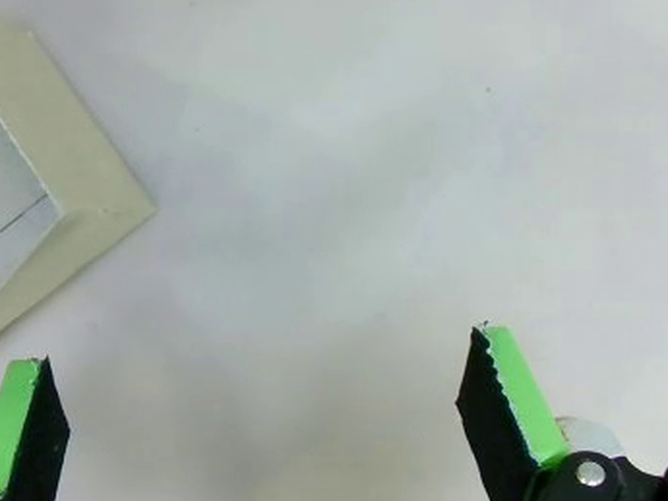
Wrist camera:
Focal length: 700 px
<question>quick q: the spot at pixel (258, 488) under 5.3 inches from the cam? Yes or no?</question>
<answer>no</answer>
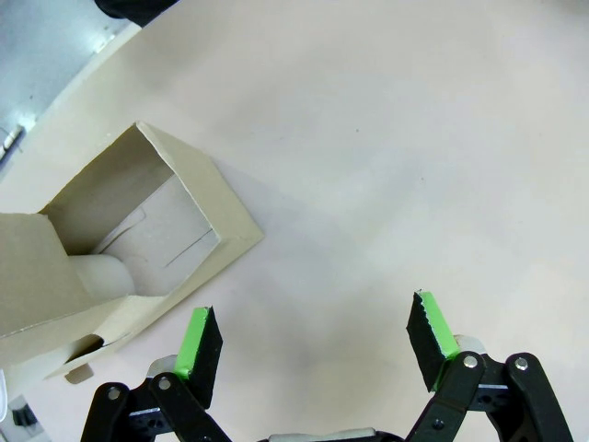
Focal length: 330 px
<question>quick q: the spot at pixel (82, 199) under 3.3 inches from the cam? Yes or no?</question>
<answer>no</answer>
